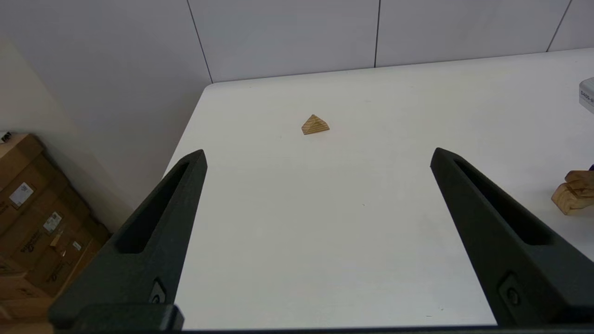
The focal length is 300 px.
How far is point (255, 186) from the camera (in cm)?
45.0
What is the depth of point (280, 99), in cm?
63.6
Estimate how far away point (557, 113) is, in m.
0.533
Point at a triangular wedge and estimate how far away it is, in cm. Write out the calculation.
Pixel: (315, 125)
Opposite edges: (301, 126), (325, 121)
Size in pixels = √((325 − 301)² + (126 − 121)²) = 25 px
True size ≈ 4.4 cm
Distance = focal length × true size / size in pixels = 300 × 4.4 / 25 = 52.8 cm
